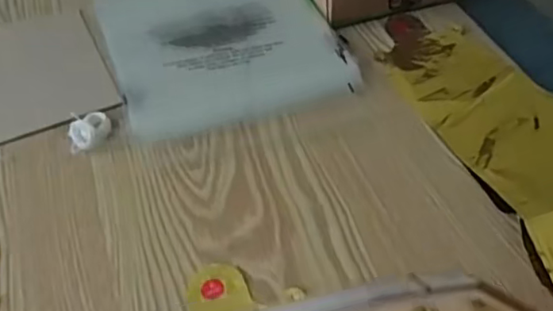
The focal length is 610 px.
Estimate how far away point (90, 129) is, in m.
0.51
